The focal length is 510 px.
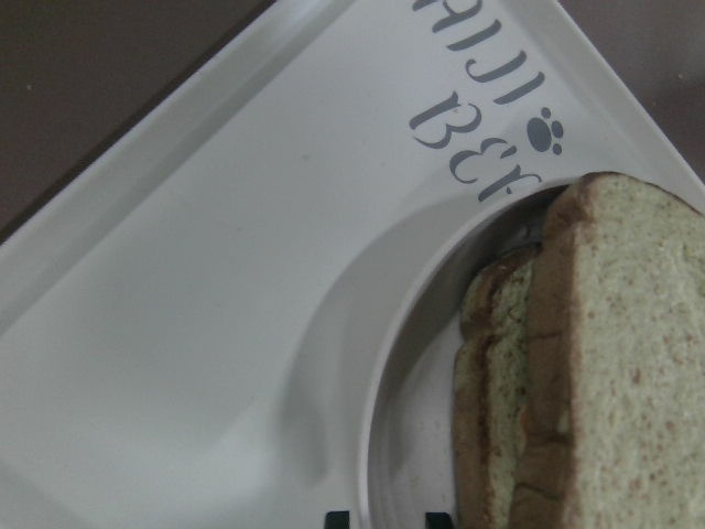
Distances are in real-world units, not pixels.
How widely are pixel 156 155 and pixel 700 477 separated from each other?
0.191 metres

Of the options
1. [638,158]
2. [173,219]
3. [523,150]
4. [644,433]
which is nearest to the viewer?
[644,433]

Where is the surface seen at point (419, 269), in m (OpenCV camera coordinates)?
(0.025, 0.001, 0.198)

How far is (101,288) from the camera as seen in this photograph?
15.9 cm

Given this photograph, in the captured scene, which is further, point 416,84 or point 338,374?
point 416,84

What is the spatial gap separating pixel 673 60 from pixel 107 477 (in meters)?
0.309

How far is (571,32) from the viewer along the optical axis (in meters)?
0.228

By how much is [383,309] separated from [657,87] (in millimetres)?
184

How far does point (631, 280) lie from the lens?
6.33 inches

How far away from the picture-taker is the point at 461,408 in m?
0.185

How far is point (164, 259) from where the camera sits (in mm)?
166

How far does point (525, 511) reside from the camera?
139 millimetres

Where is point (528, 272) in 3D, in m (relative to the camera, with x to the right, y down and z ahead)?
(0.061, 0.002, 0.179)

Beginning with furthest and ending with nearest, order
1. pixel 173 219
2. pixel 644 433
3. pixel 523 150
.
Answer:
pixel 523 150, pixel 173 219, pixel 644 433

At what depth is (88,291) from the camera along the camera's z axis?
0.157 meters

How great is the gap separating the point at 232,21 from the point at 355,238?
0.088m

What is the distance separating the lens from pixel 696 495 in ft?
0.475

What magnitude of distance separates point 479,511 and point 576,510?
0.049 meters

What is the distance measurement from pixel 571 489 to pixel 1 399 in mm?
160

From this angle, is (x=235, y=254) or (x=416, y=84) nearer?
(x=235, y=254)

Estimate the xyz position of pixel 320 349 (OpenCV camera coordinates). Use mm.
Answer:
(-12, 29, 182)

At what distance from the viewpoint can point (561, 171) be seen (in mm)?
225

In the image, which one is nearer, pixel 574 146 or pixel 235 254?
pixel 235 254
